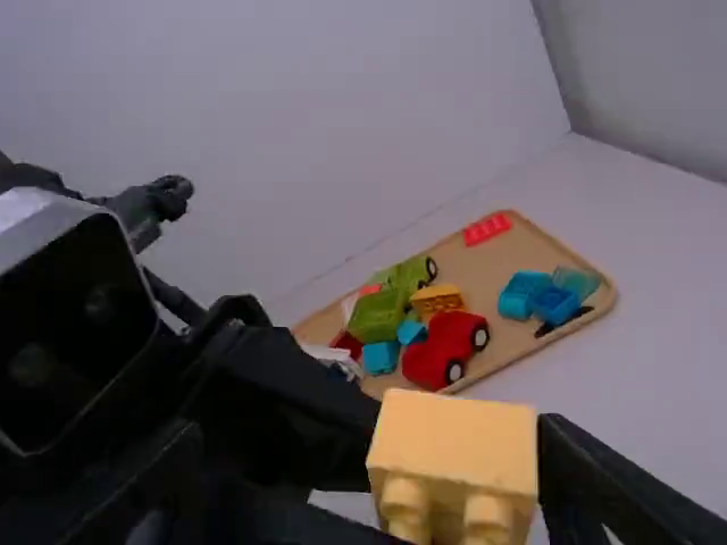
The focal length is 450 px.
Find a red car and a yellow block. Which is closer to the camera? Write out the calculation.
Red car: at (433, 363), depth ≈ 43.7 cm
Yellow block: at (450, 462), depth ≈ 8.4 cm
Comparison: 8.4 < 43.7
Closer: yellow block
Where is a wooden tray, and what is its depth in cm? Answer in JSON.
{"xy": [483, 267], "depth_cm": 56.6}
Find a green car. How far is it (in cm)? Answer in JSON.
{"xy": [379, 311], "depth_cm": 54.1}
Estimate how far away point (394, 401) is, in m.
0.097
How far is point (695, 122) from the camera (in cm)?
49.8
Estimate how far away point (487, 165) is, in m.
0.748
